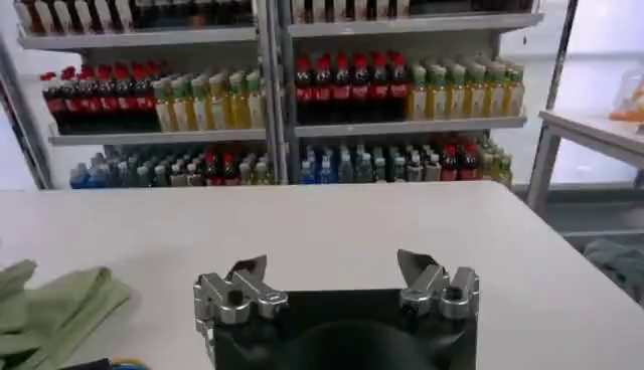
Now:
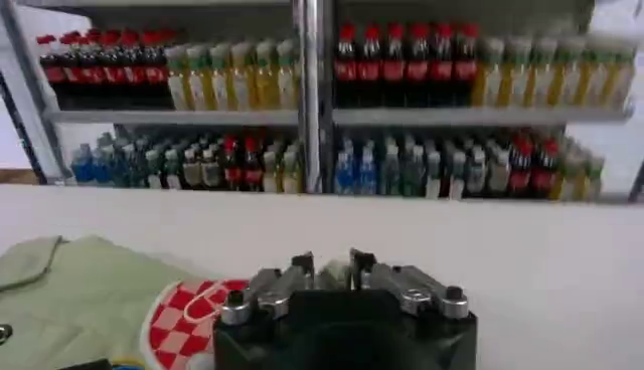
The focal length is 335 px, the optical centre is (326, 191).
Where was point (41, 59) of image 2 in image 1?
[44, 93]
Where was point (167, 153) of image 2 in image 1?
[156, 168]
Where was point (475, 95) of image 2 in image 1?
[407, 109]
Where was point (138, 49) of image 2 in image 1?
[129, 82]
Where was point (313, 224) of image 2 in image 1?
[267, 199]
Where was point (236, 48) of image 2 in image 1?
[213, 79]
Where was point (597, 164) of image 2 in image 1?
[506, 160]
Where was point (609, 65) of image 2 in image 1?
[505, 83]
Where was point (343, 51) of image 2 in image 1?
[300, 78]
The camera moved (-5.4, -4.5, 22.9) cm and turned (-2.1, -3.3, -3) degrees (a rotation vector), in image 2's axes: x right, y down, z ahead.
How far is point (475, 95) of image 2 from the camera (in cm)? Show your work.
Match in image 1: (407, 109)
Lens distortion: small
Corrected for the turn = (407, 109) rotated by (2.1, 3.3, 3) degrees = (433, 99)
Shift in x = 433 - 475 = -42 px
Pixels from centre = 433 - 326 = 107 px
Depth = (focal length * move right - pixels from centre * move ahead) / shift = (335 * (-5.4) - 107 * 22.9) / (-42) = (-1809 - 2450.3) / (-42) = -4259.3 / (-42) = 101.4 cm
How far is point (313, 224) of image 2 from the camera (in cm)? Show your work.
Match in image 1: (267, 199)
Lens distortion: small
Corrected for the turn = (267, 199) rotated by (2.1, 3.3, 3) degrees = (287, 184)
Shift in y = 184 - 224 = -40 px
Pixels from centre = 184 - 191 = -7 px
Depth = (focal length * move down - pixels from centre * move ahead) / shift = (335 * (-4.5) - (-7) * 22.9) / (-40) = (-1507.5 - (-160.3)) / (-40) = -1347.2 / (-40) = 33.7 cm
